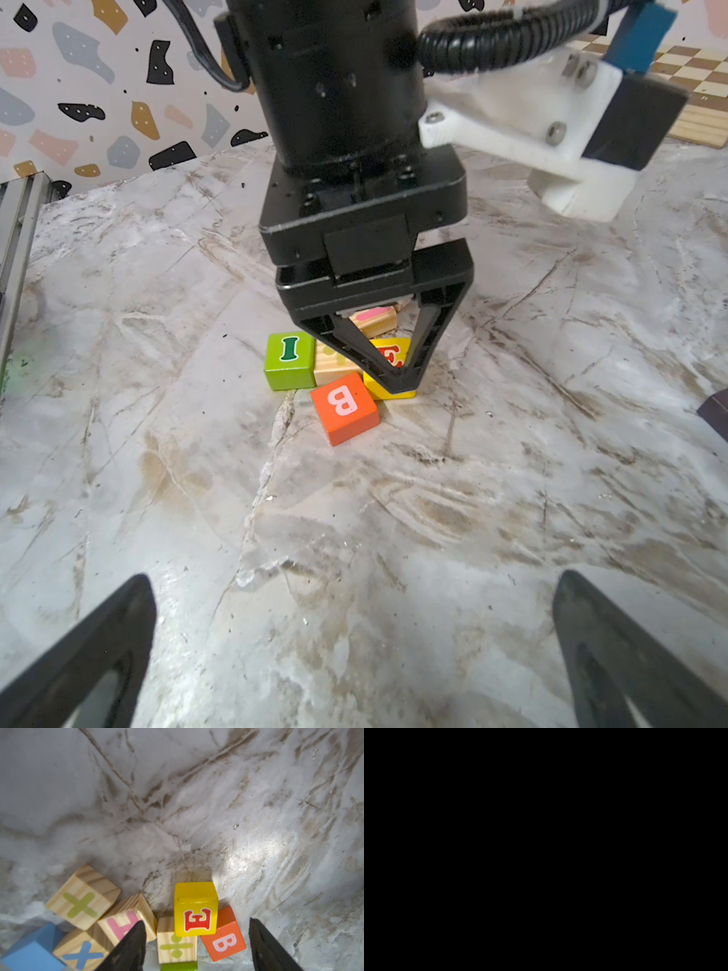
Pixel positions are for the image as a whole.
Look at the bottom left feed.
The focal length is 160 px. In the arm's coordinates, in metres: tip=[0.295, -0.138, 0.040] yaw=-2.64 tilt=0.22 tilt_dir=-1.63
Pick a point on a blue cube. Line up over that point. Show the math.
Blue cube: at (32, 950)
Where the gripper would land: (197, 913)
Offset right in the picture ~ -0.110 m
Offset up in the picture ~ -0.022 m
Picture right, in the arm's axes = (cos(yaw), sin(yaw)) = (cos(-2.64), sin(-2.64)) = (-0.877, -0.481)
Picture up, in the arm's axes = (-sin(yaw), cos(yaw)) = (0.481, -0.877)
Move = offset right * picture right + offset up * picture up = -0.110 * (-0.877, -0.481) + (-0.022) * (0.481, -0.877) = (0.086, 0.072) m
Target = tip + move = (0.295, -0.138) + (0.086, 0.072) = (0.381, -0.066) m
Length of the move = sqrt(0.086**2 + 0.072**2) = 0.112 m
Already lined up (within 0.02 m)? 0.112 >= 0.02, so no
